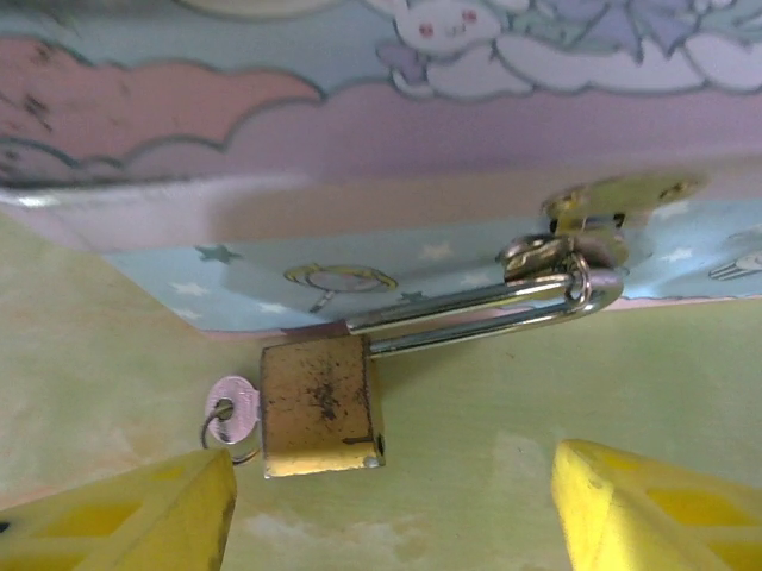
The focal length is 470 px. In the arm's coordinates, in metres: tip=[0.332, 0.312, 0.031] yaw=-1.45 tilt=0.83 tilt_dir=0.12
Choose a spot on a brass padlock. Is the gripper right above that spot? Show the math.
Brass padlock: pixel (322, 411)
Spot straight below the gripper: (393, 469)
Error right in the image ≈ -0.016 m
Error up in the image ≈ 0.012 m
Image right, in the arm's axes = (cos(yaw), sin(yaw)) = (cos(-1.45), sin(-1.45)) = (0.121, -0.993)
Image up, in the arm's axes = (-sin(yaw), cos(yaw)) = (0.993, 0.121)
Move = error right · image right + error up · image up = -0.016 · (0.121, -0.993) + 0.012 · (0.993, 0.121) = (0.010, 0.017) m
New position = tip + move = (0.332, 0.312) + (0.010, 0.017) = (0.342, 0.329) m
Distance to move = √(0.010² + 0.017²) = 0.01972 m
Lined up (within 0.02 m)? 0.01972 < 0.02, so yes
